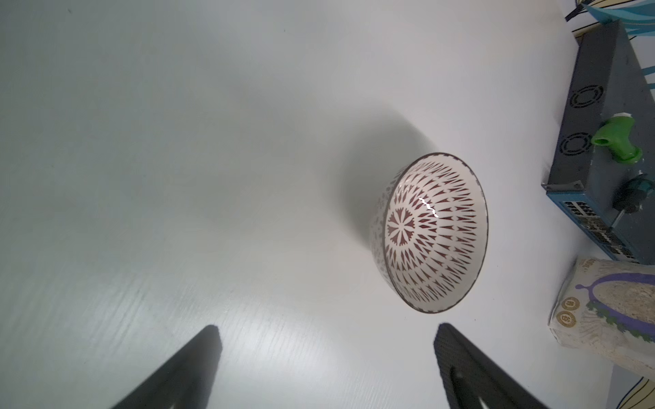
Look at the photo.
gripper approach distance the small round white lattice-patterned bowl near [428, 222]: 131 millimetres
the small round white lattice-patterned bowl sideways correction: right by 100 millimetres
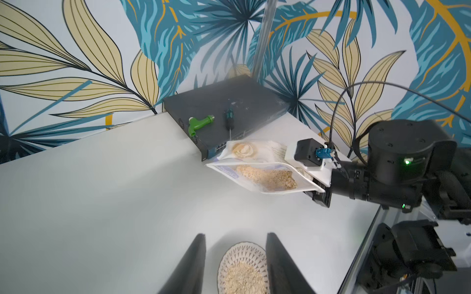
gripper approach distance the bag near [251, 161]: 162 millimetres
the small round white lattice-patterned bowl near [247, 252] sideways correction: right by 27 millimetres
